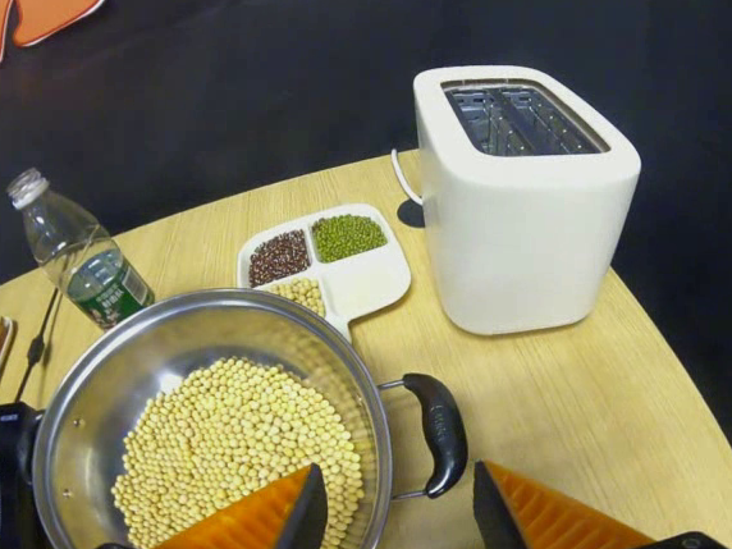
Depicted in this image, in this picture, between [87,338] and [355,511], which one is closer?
[355,511]

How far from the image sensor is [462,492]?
210 mm

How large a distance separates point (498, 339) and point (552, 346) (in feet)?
0.136

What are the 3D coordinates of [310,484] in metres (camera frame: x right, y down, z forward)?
(-0.020, 0.081, 0.123)

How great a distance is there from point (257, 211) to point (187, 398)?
0.292 meters

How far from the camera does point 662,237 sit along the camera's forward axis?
501mm

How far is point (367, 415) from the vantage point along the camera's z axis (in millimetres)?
203

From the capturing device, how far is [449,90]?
294mm

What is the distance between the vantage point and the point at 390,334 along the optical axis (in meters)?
0.316

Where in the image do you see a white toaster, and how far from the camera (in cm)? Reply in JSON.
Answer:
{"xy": [526, 209], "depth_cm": 20.1}

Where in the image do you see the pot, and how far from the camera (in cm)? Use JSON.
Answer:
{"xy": [88, 385], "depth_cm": 25.6}

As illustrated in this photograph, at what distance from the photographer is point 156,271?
0.451 meters

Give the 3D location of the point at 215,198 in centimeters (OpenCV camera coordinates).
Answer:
(-23.3, -13.3, 59.4)

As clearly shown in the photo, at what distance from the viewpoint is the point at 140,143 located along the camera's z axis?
1.648ft

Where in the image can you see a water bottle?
[83, 266]

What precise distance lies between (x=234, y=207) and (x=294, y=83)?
0.206m

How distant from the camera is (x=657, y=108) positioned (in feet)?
1.389

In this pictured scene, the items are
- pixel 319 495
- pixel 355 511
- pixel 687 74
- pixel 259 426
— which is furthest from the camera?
pixel 687 74

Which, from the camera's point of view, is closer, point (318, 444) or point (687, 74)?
point (318, 444)

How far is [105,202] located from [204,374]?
1.447 ft
